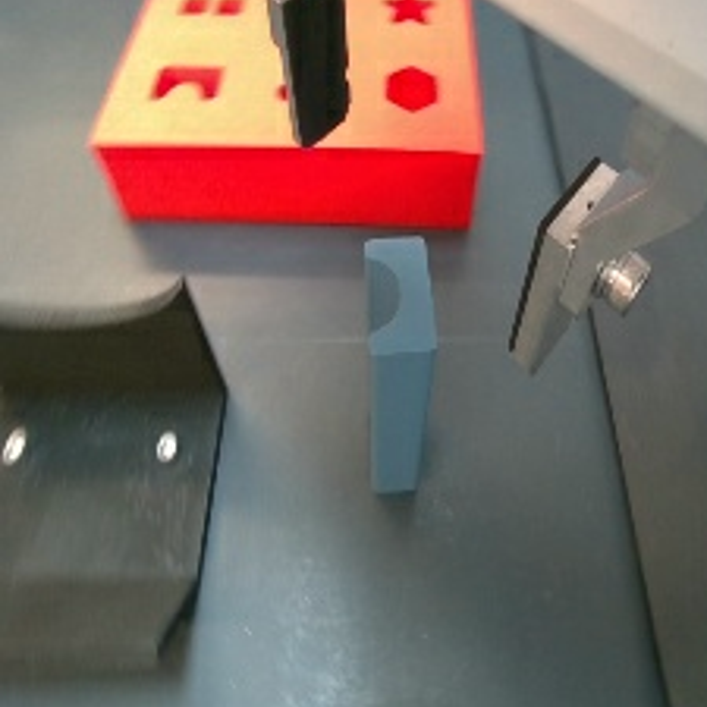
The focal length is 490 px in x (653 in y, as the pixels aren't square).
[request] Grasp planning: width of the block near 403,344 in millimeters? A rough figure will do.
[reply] 21mm
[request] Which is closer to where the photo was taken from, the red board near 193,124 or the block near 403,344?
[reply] the block
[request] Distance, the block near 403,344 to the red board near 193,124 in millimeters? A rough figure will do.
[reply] 196mm
